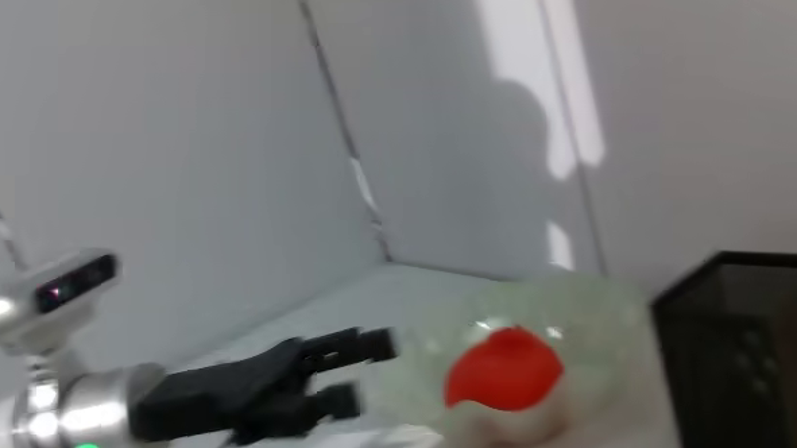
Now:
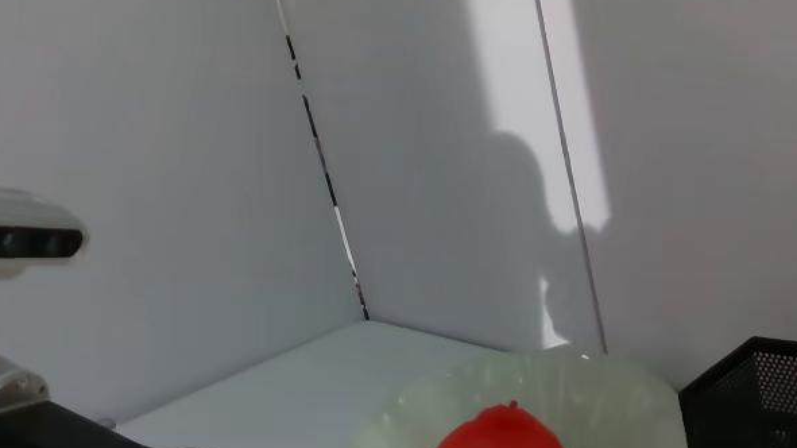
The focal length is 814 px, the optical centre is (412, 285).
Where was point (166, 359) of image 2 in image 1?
[207, 307]
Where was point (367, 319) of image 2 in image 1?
[389, 261]
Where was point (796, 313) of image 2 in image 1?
[767, 231]
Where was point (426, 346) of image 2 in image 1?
[444, 283]
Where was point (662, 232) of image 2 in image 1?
[648, 165]
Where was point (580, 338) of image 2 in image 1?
[582, 266]
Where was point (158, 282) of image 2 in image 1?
[195, 237]
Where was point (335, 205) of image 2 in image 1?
[353, 158]
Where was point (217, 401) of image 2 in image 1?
[256, 342]
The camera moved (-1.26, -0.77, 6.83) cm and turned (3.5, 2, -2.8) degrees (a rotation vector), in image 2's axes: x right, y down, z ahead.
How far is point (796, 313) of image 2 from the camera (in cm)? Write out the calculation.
In image 1: (767, 231)
Lens distortion: small
Corrected for the turn = (767, 231) rotated by (-3.5, -2, 2.8) degrees = (734, 298)
Shift in x = 734 − 796 = -62 px
Pixels from centre = 734 − 412 = 322 px
Depth = (focal length × move right − pixels from centre × move ahead) / shift = (814 × (-1.26) − 322 × 6.83) / (-62) = (-1025.64 − 2199.26) / (-62) = -3224.9 / (-62) = 52.0 cm
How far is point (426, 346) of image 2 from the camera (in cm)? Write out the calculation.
In image 1: (444, 283)
Lens distortion: small
Corrected for the turn = (444, 283) rotated by (-3.5, -2, 2.8) degrees = (414, 334)
Shift in x = 414 − 426 = -12 px
Pixels from centre = 414 − 412 = 2 px
Depth = (focal length × move right − pixels from centre × move ahead) / shift = (814 × (-1.26) − 2 × 6.83) / (-12) = (-1025.64 − 13.66) / (-12) = -1039.3 / (-12) = 86.6 cm
